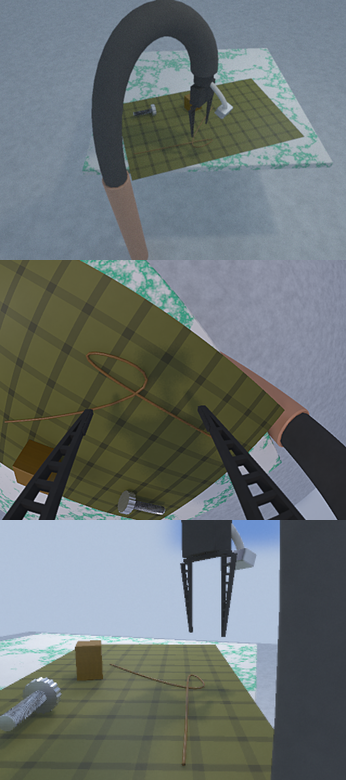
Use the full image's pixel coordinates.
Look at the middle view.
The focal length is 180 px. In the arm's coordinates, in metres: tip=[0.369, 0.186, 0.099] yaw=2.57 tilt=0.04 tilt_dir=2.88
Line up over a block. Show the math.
Block: at (31, 462)
Going straight down, the gripper lands at: (141, 369)
Gap right in the picture ≈ -0.170 m
Gap up in the picture ≈ -0.124 m
Picture right, in the arm's axes = (cos(yaw), sin(yaw)) = (cos(2.57), sin(2.57)) = (-0.841, 0.541)
Picture up, in the arm's axes = (-sin(yaw), cos(yaw)) = (-0.541, -0.841)
Move = gap right × picture right + gap up × picture up = -0.170 × (-0.841, 0.541) + (-0.124) × (-0.541, -0.841) = (0.210, 0.012) m
Target = tip + move = (0.369, 0.186) + (0.210, 0.012) = (0.579, 0.198) m
Distance to move = √(0.210² + 0.012²) = 0.210 m
Lined up to begin with (within 0.02 m)? 0.210 ≥ 0.02, so no
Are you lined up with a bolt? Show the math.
Bolt: at (129, 501)
Going straight down, the gripper lands at: (141, 369)
Gap right in the picture ≈ -0.032 m
Gap up in the picture ≈ -0.237 m
Picture right, in the arm's axes = (cos(yaw), sin(yaw)) = (cos(2.57), sin(2.57)) = (-0.841, 0.541)
Picture up, in the arm's axes = (-sin(yaw), cos(yaw)) = (-0.541, -0.841)
Move = gap right × picture right + gap up × picture up = -0.032 × (-0.841, 0.541) + (-0.237) × (-0.541, -0.841) = (0.155, 0.182) m
Target = tip + move = (0.369, 0.186) + (0.155, 0.182) = (0.524, 0.368) m
Distance to move = √(0.155² + 0.182²) = 0.239 m
Lined up (within 0.02 m)? 0.239 ≥ 0.02, so no
